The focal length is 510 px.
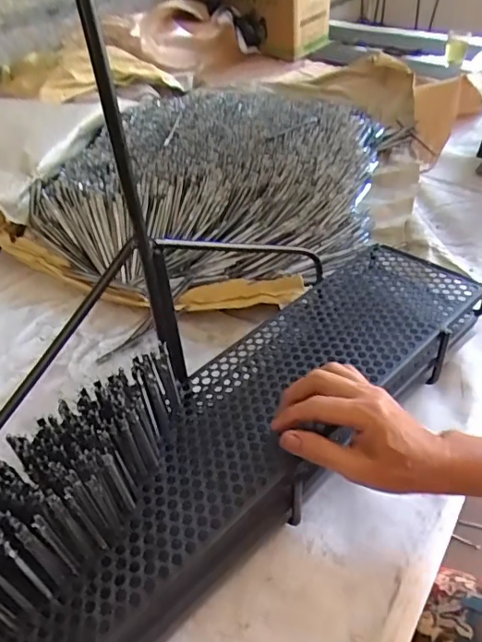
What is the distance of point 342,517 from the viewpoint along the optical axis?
0.451 metres

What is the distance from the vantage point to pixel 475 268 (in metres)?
0.719

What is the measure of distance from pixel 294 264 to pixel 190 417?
305mm

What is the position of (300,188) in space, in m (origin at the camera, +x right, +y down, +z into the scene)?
(0.086, -0.191, 0.741)

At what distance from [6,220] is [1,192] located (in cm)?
3.9

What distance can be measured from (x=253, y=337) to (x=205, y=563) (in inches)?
8.89

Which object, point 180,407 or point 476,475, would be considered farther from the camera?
point 180,407

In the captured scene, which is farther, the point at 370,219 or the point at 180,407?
the point at 370,219

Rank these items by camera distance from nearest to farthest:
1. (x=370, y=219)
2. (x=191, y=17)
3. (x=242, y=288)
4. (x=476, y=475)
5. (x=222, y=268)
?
1. (x=476, y=475)
2. (x=242, y=288)
3. (x=222, y=268)
4. (x=370, y=219)
5. (x=191, y=17)

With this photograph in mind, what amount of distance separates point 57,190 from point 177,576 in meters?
0.579

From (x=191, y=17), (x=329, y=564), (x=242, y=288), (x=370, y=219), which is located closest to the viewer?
(x=329, y=564)

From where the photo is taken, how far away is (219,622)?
0.396 meters

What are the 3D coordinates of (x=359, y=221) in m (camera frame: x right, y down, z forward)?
(0.181, -0.151, 0.784)

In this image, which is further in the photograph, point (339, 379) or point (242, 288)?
point (242, 288)

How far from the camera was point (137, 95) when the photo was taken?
106.0cm

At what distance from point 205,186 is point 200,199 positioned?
0.84 inches

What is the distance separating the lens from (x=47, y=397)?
22.86 inches

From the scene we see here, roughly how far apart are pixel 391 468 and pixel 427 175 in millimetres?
676

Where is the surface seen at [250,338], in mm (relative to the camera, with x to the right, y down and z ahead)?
(10, 17, 520)

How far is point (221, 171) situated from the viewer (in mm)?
744

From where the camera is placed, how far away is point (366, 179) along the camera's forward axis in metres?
0.877

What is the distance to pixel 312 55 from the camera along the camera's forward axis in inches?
57.14

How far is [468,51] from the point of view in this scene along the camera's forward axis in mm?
1485
